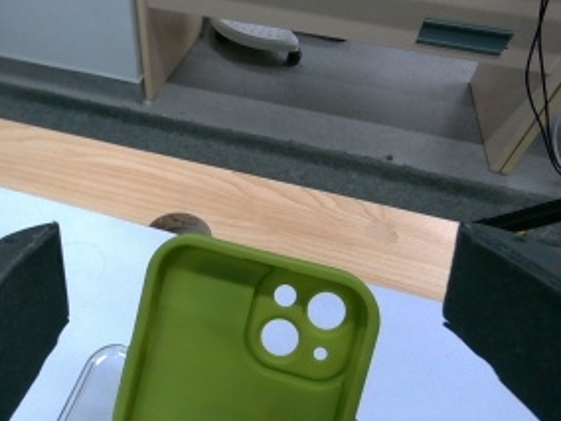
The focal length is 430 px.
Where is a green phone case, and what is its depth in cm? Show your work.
Pixel: (224, 394)
Edge pixels: (133, 337), (360, 391)
Apparent span = sqrt((360 - 133)**2 + (391 - 337)**2) = 233 px
True span ~ 7.5 cm
Depth = focal length * true span / apparent span = 430 * 7.5 / 233 = 13.8 cm
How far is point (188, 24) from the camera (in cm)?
171.9
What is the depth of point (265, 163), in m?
1.346
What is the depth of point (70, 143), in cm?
39.0
